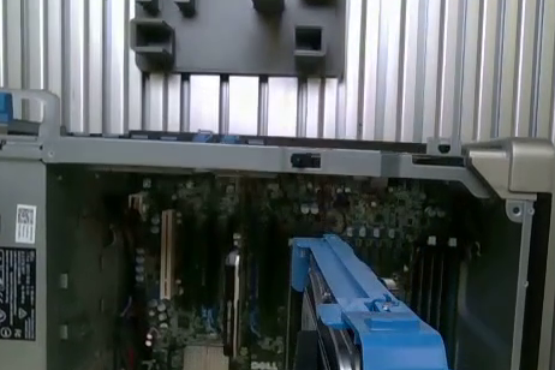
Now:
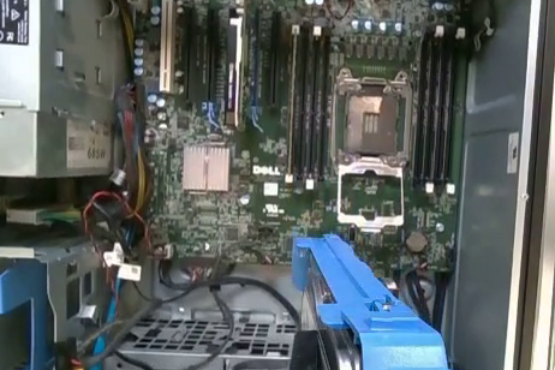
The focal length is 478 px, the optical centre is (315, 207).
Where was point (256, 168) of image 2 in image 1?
[254, 364]
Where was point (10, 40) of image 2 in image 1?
[17, 336]
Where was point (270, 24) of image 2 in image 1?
[267, 227]
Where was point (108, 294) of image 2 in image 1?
out of view
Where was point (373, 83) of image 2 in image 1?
hidden
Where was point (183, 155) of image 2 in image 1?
[183, 353]
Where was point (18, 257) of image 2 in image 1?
out of view
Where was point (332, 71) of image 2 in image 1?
hidden
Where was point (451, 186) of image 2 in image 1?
out of view
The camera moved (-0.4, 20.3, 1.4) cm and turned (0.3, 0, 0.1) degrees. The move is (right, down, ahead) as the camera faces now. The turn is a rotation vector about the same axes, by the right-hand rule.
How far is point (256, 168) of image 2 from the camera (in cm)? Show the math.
Same point in image 1: (254, 364)
Lens distortion: small
Without the rotation = (254, 364) rotated by (-0.3, 0, -0.1) degrees = (254, 367)
Parallax in y = 367 - 168 = 199 px
Pixels from centre = 367 - 207 = 160 px
Depth = (focal length · move down - pixels from centre · move ahead) / parallax = (478 · 20.3 - 160 · 1.4) / 199 = (9703.4 - 224) / 199 = 9479.4 / 199 = 47.6 cm
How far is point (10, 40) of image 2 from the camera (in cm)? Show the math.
Same point in image 1: (17, 336)
Lens distortion: small
Without the rotation = (17, 336) rotated by (-0.3, 0, -0.1) degrees = (17, 339)
Parallax in y = 339 - 40 = 299 px
Pixels from centre = 339 - 207 = 132 px
Depth = (focal length · move down - pixels from centre · move ahead) / parallax = (478 · 20.3 - 132 · 1.4) / 299 = (9703.4 - 184.8) / 299 = 9518.6 / 299 = 31.8 cm
